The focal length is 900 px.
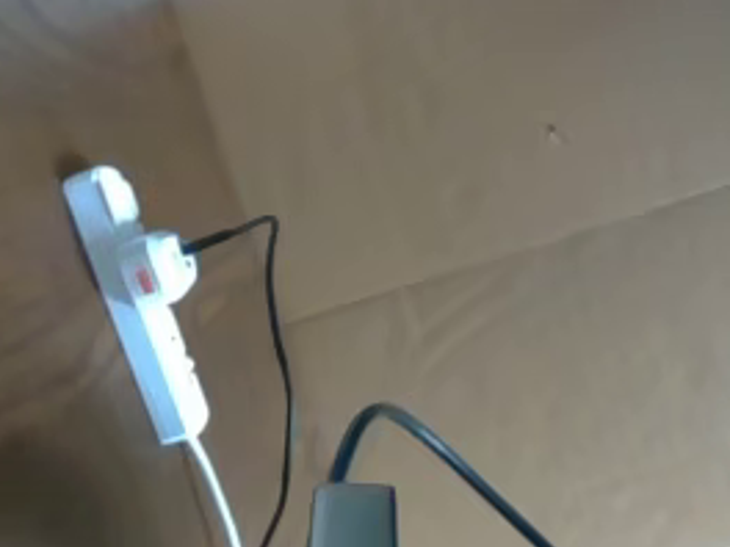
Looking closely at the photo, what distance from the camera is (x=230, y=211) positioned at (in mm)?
1013

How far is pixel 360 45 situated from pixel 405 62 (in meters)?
0.053

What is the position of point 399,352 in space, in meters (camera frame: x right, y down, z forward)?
(0.039, 0.091, 1.034)

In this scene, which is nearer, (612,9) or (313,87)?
(612,9)

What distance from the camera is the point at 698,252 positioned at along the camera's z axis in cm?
96.2

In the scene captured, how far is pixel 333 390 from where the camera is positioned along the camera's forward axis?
1051mm

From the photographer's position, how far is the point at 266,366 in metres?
0.969

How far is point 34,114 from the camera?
0.624 meters

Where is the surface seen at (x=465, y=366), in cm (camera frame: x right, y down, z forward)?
(11.3, 10.6, 102.1)

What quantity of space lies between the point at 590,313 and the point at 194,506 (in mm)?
510

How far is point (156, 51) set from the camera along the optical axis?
932 millimetres

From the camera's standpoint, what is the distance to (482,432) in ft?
3.361

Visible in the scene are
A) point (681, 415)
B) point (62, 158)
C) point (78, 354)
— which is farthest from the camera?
point (681, 415)

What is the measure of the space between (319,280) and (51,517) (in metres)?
0.583

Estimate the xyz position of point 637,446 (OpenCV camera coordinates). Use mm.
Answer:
(301, 192, 995)

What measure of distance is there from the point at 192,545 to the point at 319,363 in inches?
16.49

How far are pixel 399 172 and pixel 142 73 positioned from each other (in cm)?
30.0

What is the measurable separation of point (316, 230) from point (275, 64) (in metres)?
0.192

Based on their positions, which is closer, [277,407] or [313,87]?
[277,407]

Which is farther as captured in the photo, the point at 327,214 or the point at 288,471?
the point at 327,214

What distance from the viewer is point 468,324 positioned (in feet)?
3.333

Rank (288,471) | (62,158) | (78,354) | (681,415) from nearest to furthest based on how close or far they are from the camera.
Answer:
(78,354)
(62,158)
(288,471)
(681,415)

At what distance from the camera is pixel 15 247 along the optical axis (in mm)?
542
